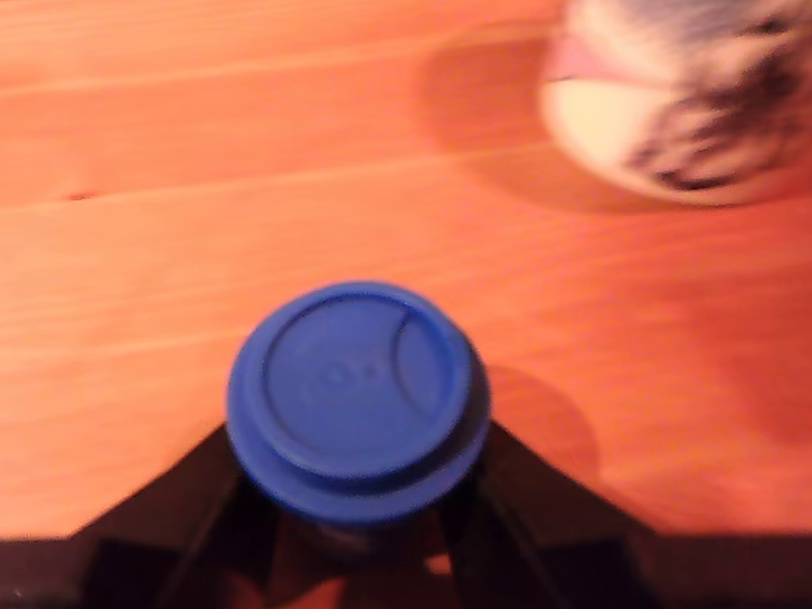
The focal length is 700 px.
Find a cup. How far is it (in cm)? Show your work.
Pixel: (357, 423)
Endpoints: (263, 491), (449, 320)
Span in the image = √((449 − 263)² + (491 − 320)²) = 253 px
True span ≈ 3.4 cm
Depth = focal length × true span / span in the image = 700 × 3.4 / 253 = 9.4 cm
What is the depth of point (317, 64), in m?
0.212
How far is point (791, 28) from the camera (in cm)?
13.6
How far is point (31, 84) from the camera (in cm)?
20.2
